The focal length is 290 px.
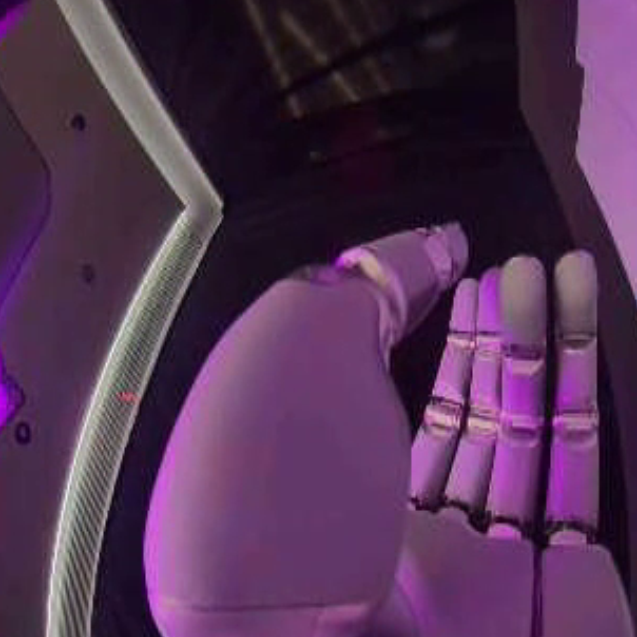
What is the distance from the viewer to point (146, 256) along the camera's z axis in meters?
1.24

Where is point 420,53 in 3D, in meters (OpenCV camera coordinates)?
(0.367, -0.881, 0.944)

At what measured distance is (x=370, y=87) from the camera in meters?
1.11

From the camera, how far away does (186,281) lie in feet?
4.38

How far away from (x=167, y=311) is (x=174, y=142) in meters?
0.64

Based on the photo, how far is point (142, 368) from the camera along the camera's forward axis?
110.9 centimetres

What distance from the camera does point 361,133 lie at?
4.107 feet

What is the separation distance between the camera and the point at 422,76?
100.0 centimetres

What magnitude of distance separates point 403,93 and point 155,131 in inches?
45.08

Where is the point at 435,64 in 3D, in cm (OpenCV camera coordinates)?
(43.2, -85.5, 94.9)

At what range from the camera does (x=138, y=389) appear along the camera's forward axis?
107.8 centimetres

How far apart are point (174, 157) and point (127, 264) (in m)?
0.47

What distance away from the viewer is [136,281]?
1.19 meters

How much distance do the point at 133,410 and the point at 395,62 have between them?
1548 millimetres

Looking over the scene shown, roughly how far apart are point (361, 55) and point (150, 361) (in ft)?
4.43

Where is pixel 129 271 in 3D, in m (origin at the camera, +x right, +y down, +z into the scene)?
(-0.850, -0.175, 1.165)

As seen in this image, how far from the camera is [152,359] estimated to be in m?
1.15

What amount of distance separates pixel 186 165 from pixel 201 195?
14.8cm
